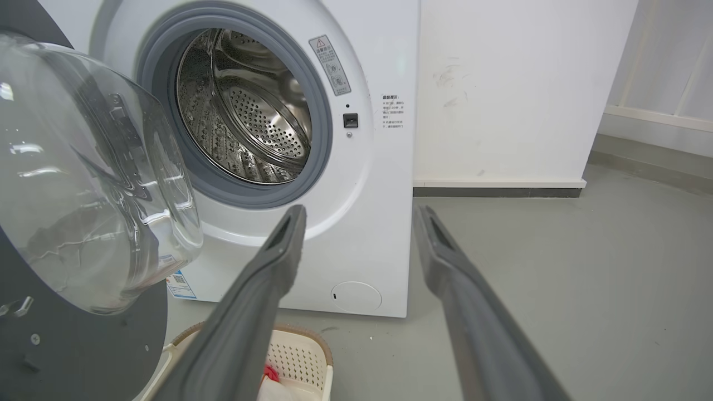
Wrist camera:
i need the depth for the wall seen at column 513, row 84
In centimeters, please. Approx. 86.7 centimeters
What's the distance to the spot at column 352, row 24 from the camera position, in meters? Approx. 0.342 meters
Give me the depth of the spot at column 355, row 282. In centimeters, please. Approx. 58.8 centimeters
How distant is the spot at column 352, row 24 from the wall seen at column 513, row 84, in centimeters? Approx. 74.9 centimeters
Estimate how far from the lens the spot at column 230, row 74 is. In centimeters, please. Approx. 77.6 centimeters
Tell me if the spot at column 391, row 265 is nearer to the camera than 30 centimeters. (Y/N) N
